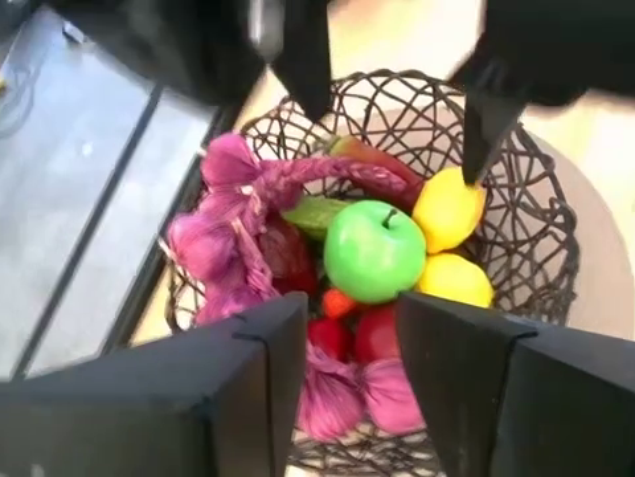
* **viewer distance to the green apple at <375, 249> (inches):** 12.4
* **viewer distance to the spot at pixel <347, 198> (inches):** 17.0
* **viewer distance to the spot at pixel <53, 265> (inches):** 70.6
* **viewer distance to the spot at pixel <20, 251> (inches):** 74.7
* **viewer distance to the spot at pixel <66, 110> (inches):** 82.9
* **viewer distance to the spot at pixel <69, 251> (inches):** 70.3
